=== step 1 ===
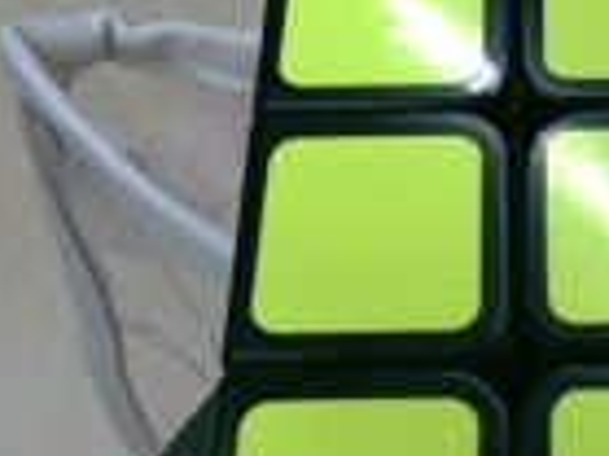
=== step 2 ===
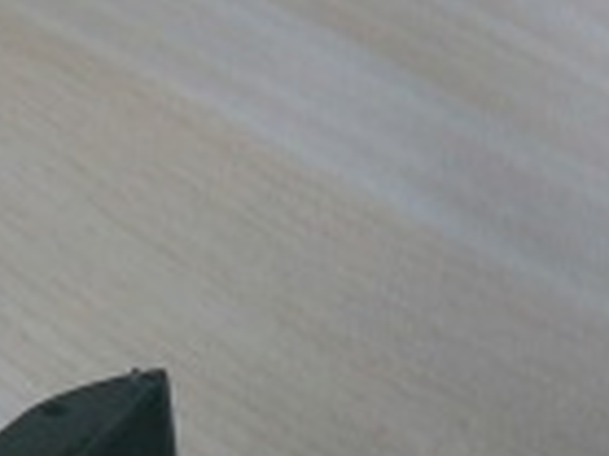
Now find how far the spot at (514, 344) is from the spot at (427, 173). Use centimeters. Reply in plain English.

The estimated distance from the spot at (514, 344) to the spot at (427, 173) is 2.9 centimetres.

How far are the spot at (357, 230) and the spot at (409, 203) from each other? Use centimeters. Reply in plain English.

The spot at (357, 230) and the spot at (409, 203) sit about 0.8 centimetres from each other.

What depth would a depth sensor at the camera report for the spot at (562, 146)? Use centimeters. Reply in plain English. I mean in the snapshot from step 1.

The picture puts the spot at (562, 146) at a depth of 7.7 centimetres.

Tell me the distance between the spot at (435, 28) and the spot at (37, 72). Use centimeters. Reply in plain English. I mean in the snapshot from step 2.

The 3D distance between the spot at (435, 28) and the spot at (37, 72) comes to 6.1 centimetres.

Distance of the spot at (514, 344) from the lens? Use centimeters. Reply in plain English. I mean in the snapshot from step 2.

Looking through the camera, the spot at (514, 344) is about 12.2 centimetres away.

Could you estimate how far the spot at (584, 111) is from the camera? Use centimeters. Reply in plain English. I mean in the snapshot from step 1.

The picture puts the spot at (584, 111) at a depth of 7.9 centimetres.

